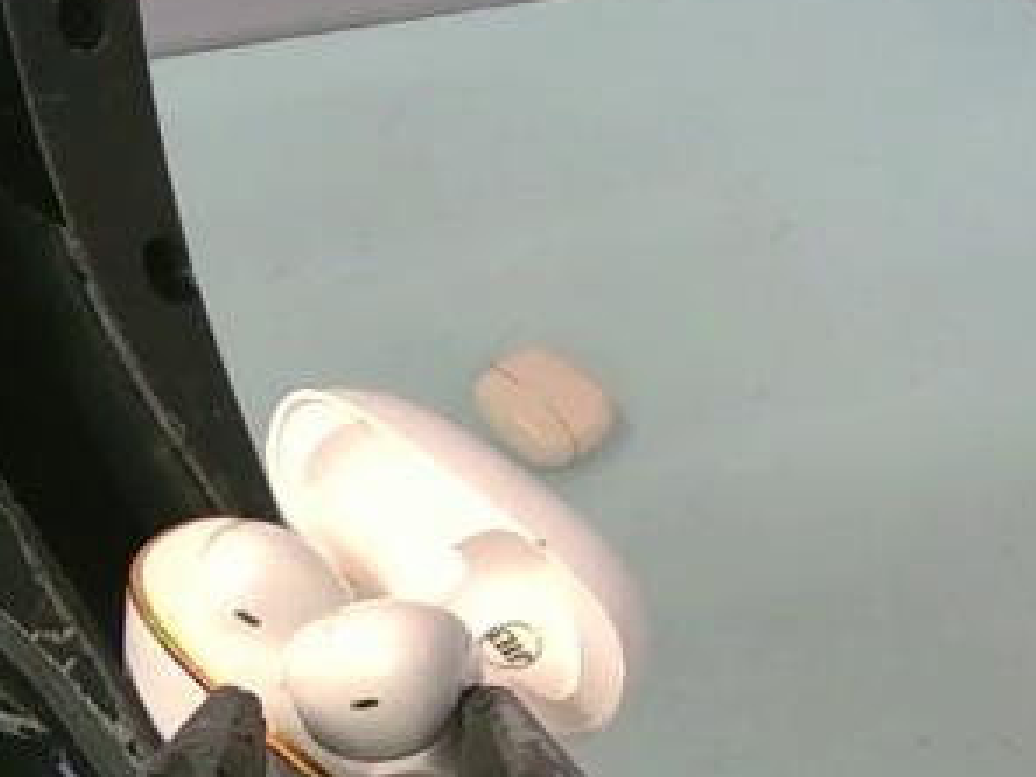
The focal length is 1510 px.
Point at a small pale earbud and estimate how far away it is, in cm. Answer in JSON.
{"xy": [386, 673], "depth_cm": 14.1}
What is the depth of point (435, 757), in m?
0.146
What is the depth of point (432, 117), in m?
0.745
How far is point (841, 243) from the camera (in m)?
0.699
